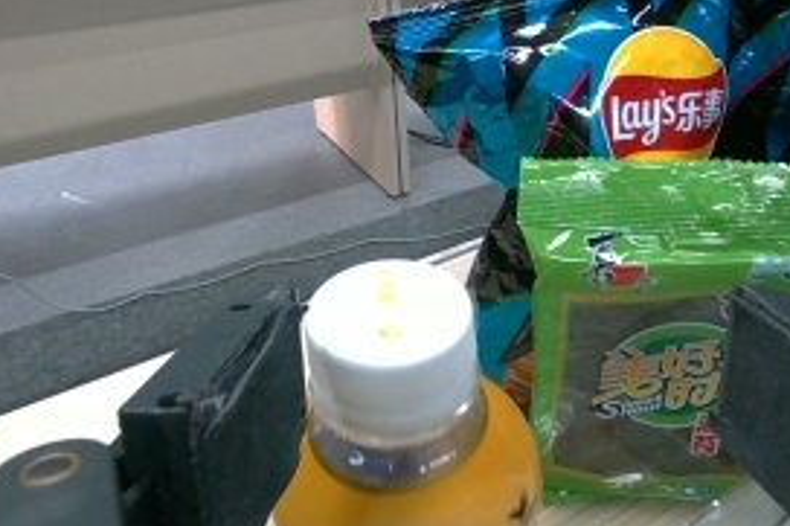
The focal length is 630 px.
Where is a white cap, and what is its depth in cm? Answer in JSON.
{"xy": [390, 347], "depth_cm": 10.3}
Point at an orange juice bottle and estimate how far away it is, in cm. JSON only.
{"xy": [402, 518], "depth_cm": 11.5}
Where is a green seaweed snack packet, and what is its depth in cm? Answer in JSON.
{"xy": [652, 236], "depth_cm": 18.5}
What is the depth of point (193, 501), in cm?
6.6
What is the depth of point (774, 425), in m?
0.086
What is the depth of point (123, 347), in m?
1.301
